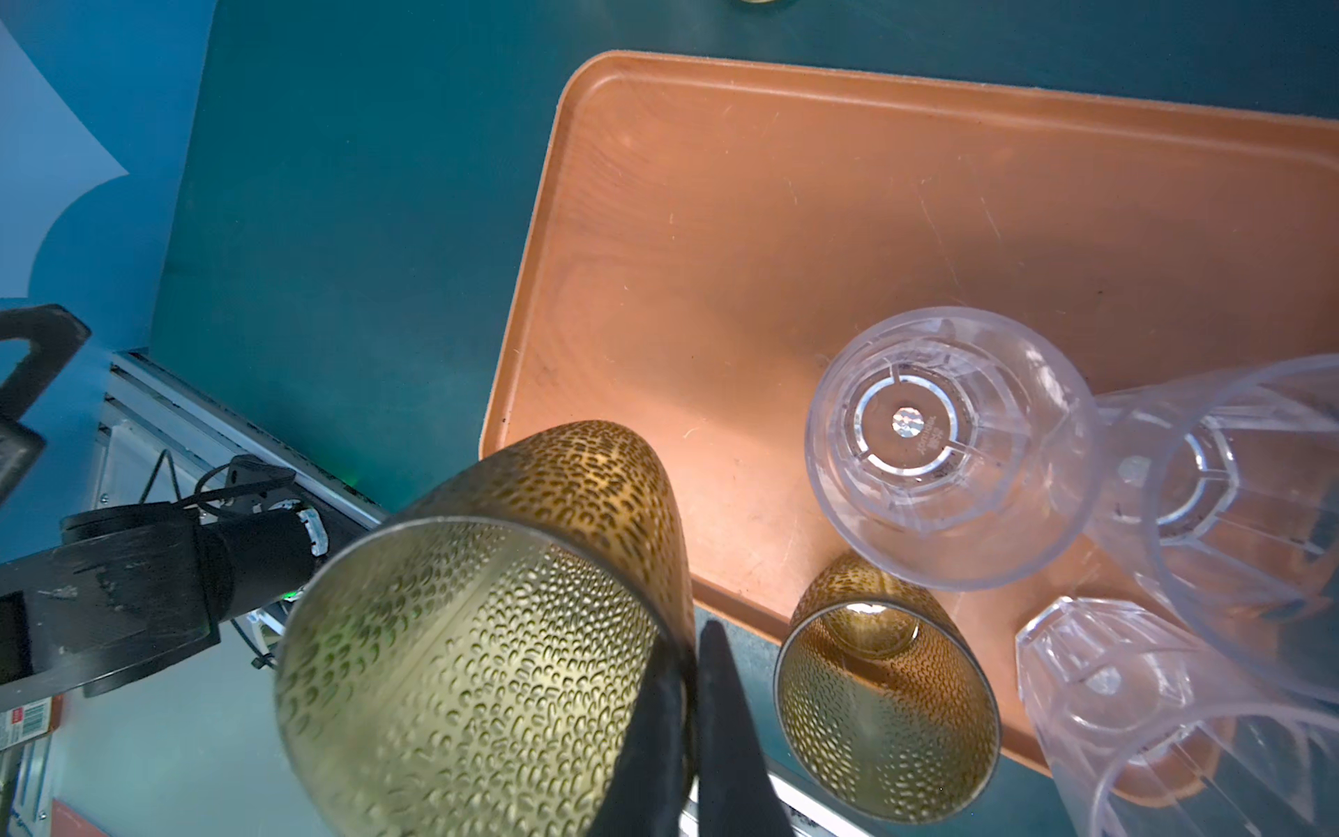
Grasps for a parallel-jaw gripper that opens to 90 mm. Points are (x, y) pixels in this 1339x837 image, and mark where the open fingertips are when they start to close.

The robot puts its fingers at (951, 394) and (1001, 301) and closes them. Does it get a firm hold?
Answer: Yes

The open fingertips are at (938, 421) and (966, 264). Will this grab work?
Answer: Yes

